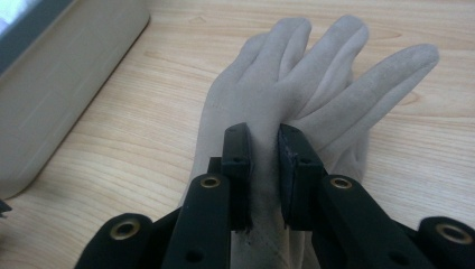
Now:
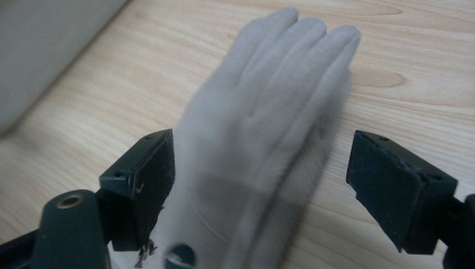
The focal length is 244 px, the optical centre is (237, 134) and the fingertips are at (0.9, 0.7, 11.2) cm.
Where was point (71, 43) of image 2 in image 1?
[86, 88]
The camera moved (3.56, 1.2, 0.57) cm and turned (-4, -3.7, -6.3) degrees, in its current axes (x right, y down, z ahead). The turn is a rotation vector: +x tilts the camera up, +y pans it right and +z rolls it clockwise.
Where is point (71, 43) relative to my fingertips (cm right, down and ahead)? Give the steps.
Match in image 1: (86, 88)
Lens distortion: small
Corrected for the turn = (86, 88) rotated by (4, 3.7, 6.3) degrees = (111, 57)
Shift in x = 111 − 71 = 40 px
Pixels from centre = 111 − 237 = -126 px
Depth = (focal length × move right − pixels from centre × move ahead) / shift = (244 × 3.56 − (-126) × 0.57) / 40 = (868.64 − (-71.82)) / 40 = 940.46 / 40 = 23.5 cm
Right of the camera ≈ -16.1 cm
Down from the camera ≈ -8.9 cm
Offset = (right, down, depth) − fingertips = (-16.1, -8.9, 23.5) − (0.9, 0.7, 11.2) = (-17.0, -9.6, 12.3) cm
Between the fingers? no
